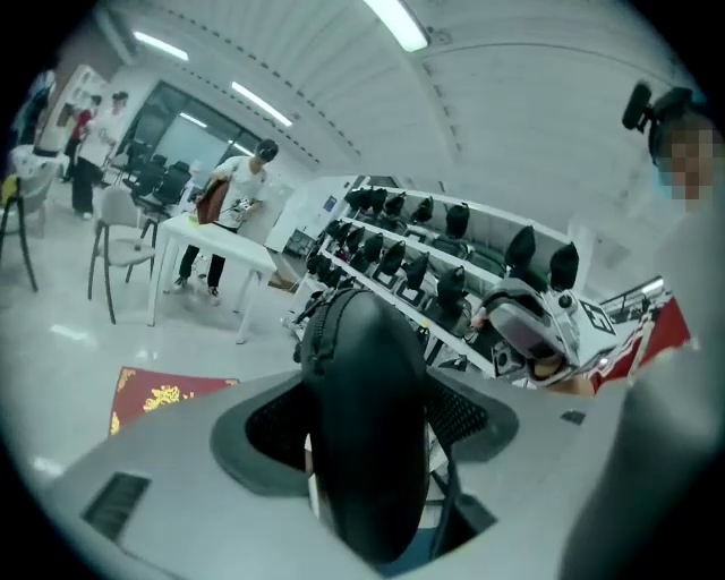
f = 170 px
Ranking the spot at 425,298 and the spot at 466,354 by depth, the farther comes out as the spot at 425,298.
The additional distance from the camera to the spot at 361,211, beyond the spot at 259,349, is 40 cm.
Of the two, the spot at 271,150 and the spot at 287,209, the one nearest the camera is the spot at 271,150.
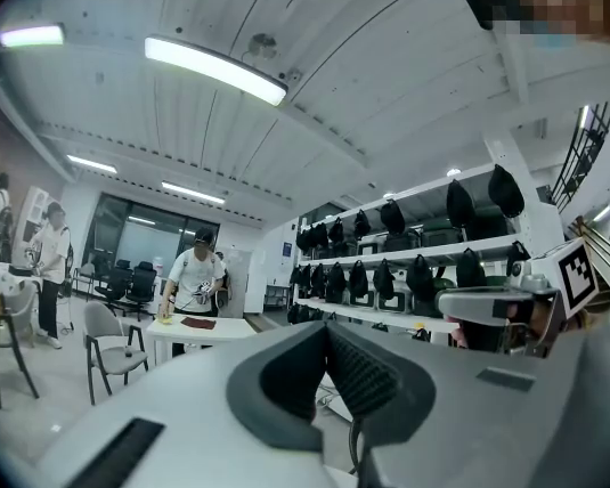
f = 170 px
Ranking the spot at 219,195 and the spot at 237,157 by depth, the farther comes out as the spot at 219,195.
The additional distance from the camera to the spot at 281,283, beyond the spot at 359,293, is 396 cm.
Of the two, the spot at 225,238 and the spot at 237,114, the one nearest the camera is the spot at 237,114.
